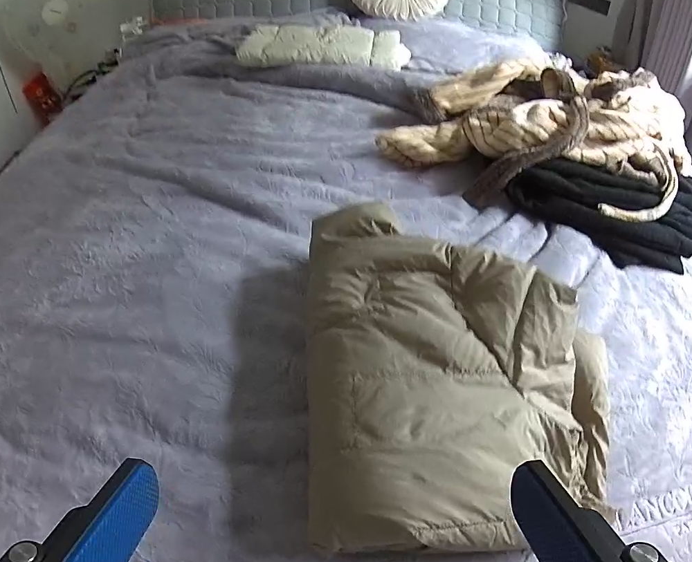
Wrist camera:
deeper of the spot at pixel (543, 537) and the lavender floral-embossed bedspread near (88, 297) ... The lavender floral-embossed bedspread near (88, 297)
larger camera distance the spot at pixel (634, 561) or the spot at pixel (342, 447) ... The spot at pixel (342, 447)
